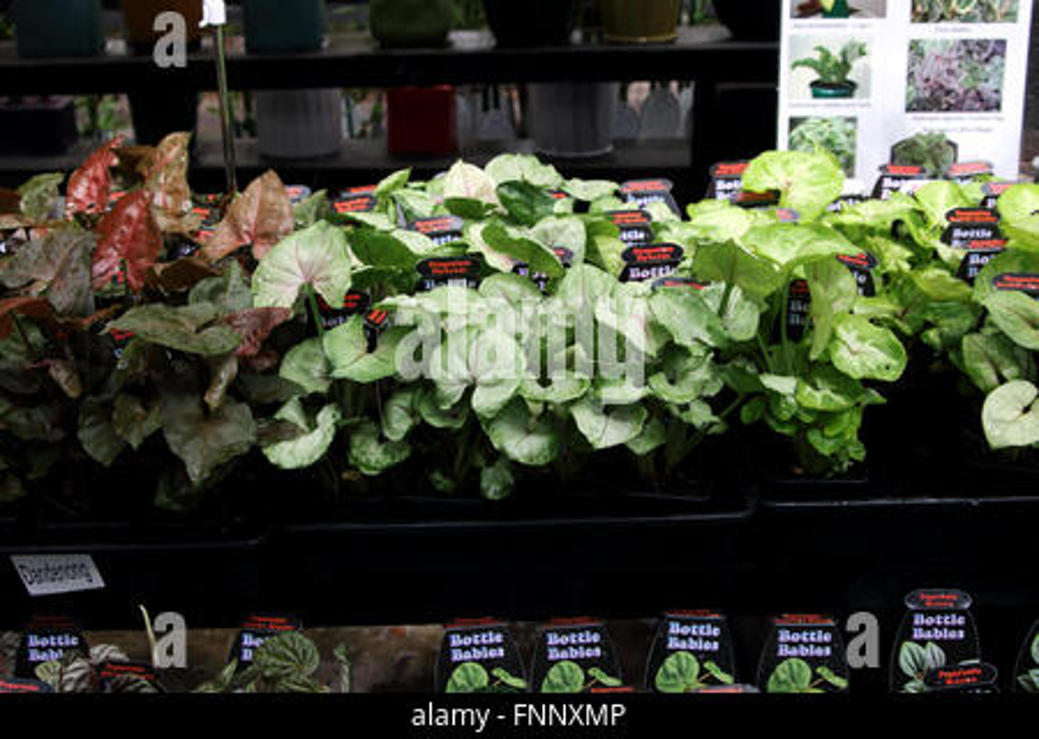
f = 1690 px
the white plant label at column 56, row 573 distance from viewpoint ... 47 inches.
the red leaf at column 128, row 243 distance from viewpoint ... 47 inches.
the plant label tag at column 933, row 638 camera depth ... 47 inches.
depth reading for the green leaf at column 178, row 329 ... 42 inches.
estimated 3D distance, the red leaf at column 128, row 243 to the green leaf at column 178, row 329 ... 5 inches.
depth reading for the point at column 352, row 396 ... 47 inches.
